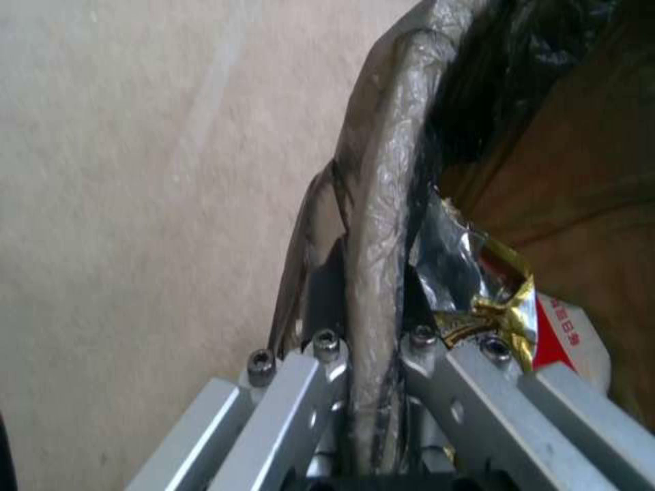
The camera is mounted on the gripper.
From the viewpoint of this photo, the spot at pixel column 186, row 278 is 18.4 inches away.
From the viewpoint of this photo, the spot at pixel column 159, row 208 is 19.9 inches away.
From the viewpoint of this photo, the spot at pixel column 40, row 225 is 18.1 inches away.
